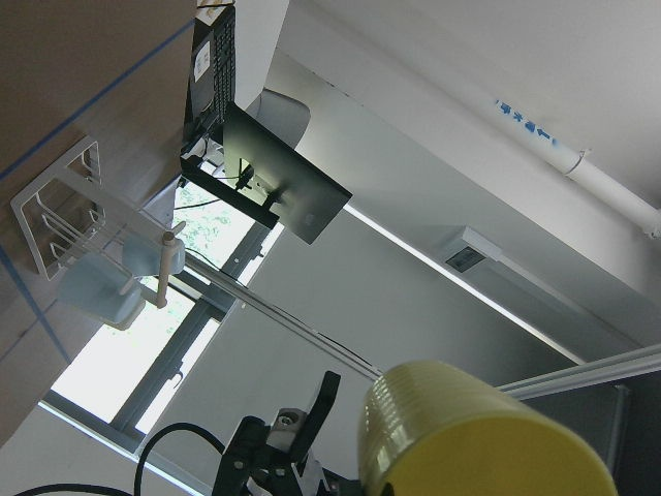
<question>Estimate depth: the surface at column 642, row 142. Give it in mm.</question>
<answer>2534 millimetres</answer>
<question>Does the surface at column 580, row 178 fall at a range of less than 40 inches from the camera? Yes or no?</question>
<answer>no</answer>
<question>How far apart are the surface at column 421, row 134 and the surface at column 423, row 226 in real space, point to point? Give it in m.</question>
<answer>0.628 metres</answer>
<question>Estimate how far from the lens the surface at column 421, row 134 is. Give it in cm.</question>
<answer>234.9 centimetres</answer>
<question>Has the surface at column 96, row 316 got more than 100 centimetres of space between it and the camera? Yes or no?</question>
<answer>no</answer>
